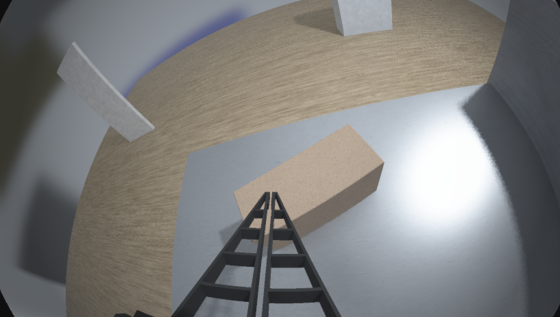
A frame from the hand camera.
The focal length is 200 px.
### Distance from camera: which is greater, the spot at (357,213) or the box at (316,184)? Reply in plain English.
Between the spot at (357,213) and the box at (316,184), the greater distance from the camera belongs to the spot at (357,213).

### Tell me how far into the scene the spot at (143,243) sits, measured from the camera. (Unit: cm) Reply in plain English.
The estimated depth of the spot at (143,243) from the camera is 127.4 cm.

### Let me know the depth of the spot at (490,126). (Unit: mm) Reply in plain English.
The estimated depth of the spot at (490,126) from the camera is 230 mm.

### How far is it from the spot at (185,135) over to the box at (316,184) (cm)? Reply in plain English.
distance from the spot at (185,135) to the box at (316,184) is roughly 186.7 cm

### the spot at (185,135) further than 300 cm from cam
no

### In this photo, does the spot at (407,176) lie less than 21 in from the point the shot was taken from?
yes

